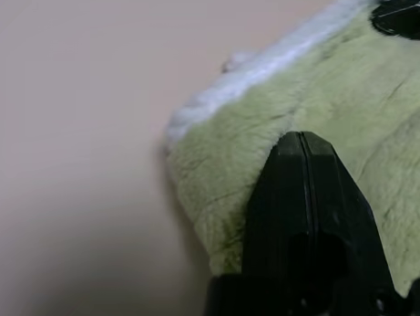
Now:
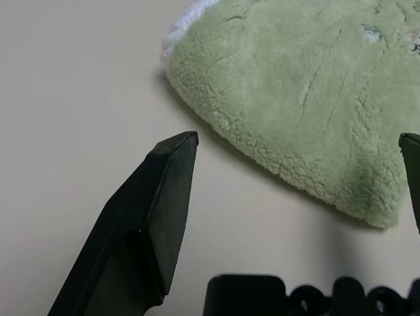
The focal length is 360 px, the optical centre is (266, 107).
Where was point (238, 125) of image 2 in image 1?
hidden
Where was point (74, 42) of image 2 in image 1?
[57, 82]
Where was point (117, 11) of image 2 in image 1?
[122, 38]
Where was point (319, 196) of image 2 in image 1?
out of view
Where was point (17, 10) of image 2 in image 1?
out of view
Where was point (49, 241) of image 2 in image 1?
out of view
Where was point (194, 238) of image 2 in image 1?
out of view
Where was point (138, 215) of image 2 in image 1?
on the gripper
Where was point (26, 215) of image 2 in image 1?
out of view
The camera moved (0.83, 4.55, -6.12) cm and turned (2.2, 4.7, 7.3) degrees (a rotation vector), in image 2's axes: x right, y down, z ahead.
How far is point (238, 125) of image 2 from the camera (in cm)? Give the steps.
Same point in image 1: hidden, so can't triangulate
Depth by eye ≈ 16.8 cm
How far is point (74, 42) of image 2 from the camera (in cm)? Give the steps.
Same point in image 1: (57, 82)
Lens distortion: small
With the camera's turn undone = (57, 82) rotated by (-2.2, -4.7, -7.3) degrees = (15, 125)
Parallax in y = 125 - 42 = 83 px
Pixels from centre = 125 - 107 = 18 px
Depth = (focal length · move down - pixels from centre · move ahead) / parallax = (360 · 4.55 - 18 · (-6.12)) / 83 = (1638 - (-110.16)) / 83 = 1748.16 / 83 = 21.1 cm
